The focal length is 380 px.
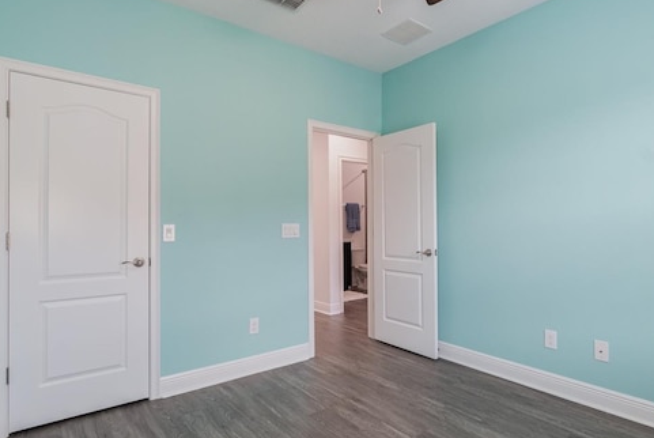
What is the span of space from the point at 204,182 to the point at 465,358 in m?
2.58

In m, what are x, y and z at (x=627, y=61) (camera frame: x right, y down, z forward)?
(1.86, -0.97, 2.30)

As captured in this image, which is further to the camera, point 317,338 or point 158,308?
point 317,338

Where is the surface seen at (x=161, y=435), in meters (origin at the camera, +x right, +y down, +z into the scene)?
(-0.95, 1.25, 2.20)

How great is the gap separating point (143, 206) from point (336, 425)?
6.27 feet

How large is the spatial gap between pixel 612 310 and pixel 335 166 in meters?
3.67

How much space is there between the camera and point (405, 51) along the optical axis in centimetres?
356

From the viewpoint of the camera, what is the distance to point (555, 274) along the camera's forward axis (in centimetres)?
263

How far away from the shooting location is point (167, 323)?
8.97ft

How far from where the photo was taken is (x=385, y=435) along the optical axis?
2114 millimetres

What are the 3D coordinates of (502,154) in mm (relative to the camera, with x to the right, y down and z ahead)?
(1402, -511, 2985)

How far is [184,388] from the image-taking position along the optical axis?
276 cm

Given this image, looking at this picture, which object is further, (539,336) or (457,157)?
(457,157)

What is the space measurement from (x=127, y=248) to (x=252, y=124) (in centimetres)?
134

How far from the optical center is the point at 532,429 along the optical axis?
7.03ft

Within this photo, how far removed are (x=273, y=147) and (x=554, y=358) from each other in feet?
8.87

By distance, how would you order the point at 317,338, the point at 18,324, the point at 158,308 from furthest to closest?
1. the point at 317,338
2. the point at 158,308
3. the point at 18,324

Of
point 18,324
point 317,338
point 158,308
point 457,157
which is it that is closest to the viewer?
point 18,324

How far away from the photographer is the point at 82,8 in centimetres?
253

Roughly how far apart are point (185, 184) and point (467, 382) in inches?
102

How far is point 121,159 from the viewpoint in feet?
8.59

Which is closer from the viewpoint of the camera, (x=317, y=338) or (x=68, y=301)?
(x=68, y=301)

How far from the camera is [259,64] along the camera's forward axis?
325cm
